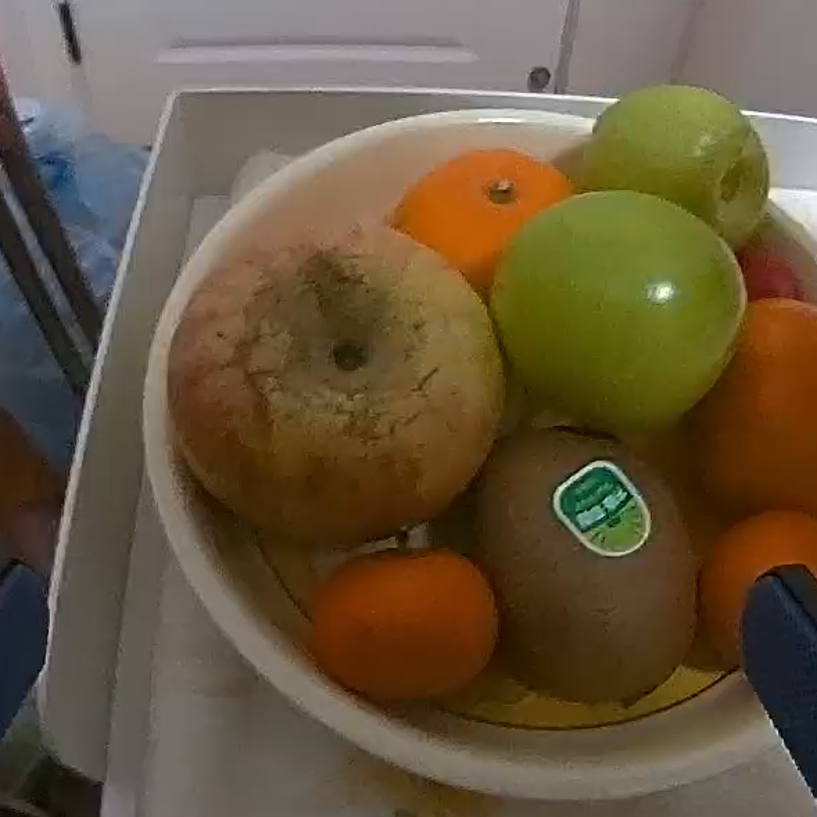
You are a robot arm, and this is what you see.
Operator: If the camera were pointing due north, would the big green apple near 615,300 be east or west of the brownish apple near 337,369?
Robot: east
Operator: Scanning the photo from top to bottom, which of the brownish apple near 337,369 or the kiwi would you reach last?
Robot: the kiwi
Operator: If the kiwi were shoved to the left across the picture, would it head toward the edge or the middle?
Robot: the middle
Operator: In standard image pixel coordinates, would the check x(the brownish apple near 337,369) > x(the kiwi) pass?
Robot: no
